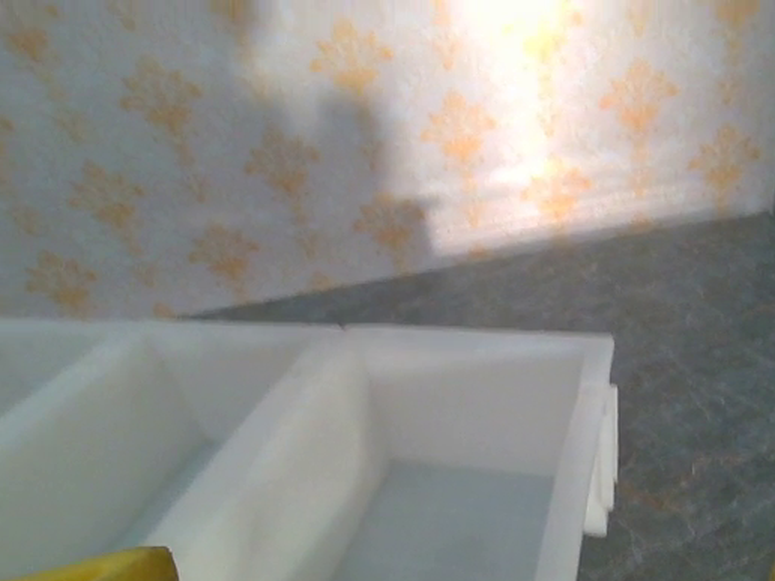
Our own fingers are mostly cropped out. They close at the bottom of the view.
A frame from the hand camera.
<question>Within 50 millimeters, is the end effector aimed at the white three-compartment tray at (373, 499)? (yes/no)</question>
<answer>No.</answer>
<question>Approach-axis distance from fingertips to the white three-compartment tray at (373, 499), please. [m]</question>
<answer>0.153 meters.</answer>
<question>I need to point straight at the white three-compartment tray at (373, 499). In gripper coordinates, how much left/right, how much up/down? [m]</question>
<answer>0.047 meters to the left; 0.111 meters down.</answer>
